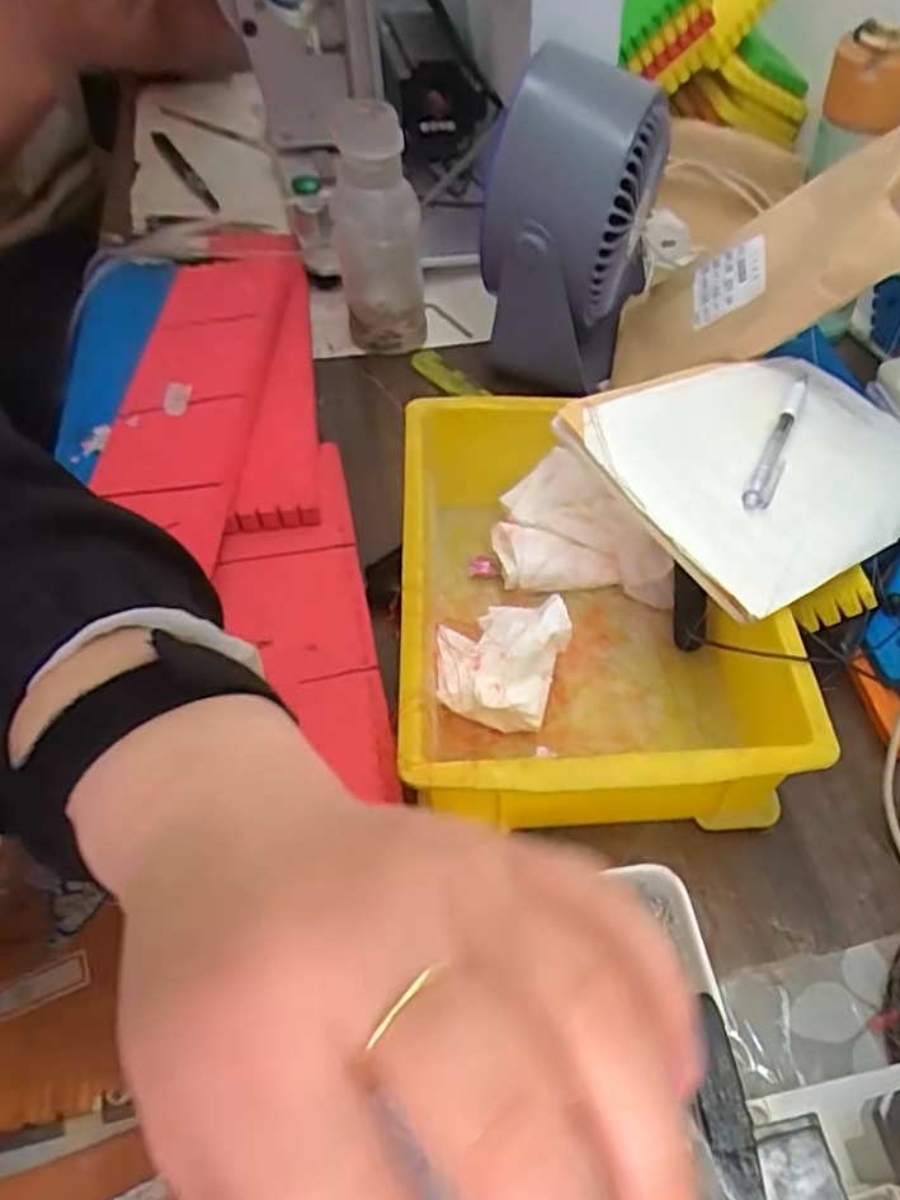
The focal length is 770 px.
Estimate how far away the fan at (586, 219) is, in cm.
51.7
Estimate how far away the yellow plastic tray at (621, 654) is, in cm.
39.8
